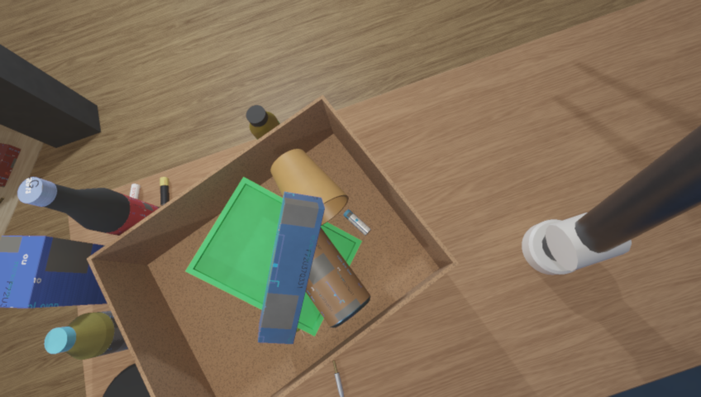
Prompt: How far from the camera would you say the box at (290, 267) is?
(A) 68.8 cm (B) 40.6 cm (C) 24.0 cm
Response: (B)

Prompt: What's the z-distance of the bottle at (87, 337) from the camera?
(A) 45.0 cm (B) 28.5 cm
Response: (A)

Prompt: Judging by depth only, is the point at (220, 246) nearer to the viewer than the point at (612, 243)?
(A) No (B) Yes
Response: (A)

Prompt: Estimate depth: the point at (389, 45).
(A) 165.0 cm (B) 75.1 cm
Response: (A)

Prompt: Is the separation between the point at (233, 267) and the camera under 65 cm?
(A) No (B) Yes
Response: (B)

Prompt: The point at (128, 236): less than 100 cm from camera?
(A) No (B) Yes
Response: (B)

Prompt: The point at (388, 150) is how far from the camera?
(A) 59.9 cm (B) 14.5 cm (C) 29.5 cm
Response: (A)

